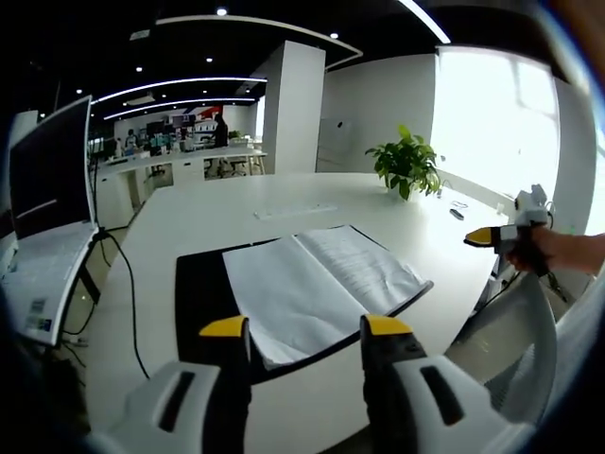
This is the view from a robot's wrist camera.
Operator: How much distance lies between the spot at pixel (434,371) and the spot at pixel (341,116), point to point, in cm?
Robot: 393.9 cm
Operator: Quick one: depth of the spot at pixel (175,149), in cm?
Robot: 255.8 cm
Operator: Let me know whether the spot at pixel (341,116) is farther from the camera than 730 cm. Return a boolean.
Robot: false
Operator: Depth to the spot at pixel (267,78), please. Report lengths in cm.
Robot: 261.5 cm
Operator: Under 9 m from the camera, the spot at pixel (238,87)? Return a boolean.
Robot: true
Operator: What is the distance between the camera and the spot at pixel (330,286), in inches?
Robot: 13.7 in
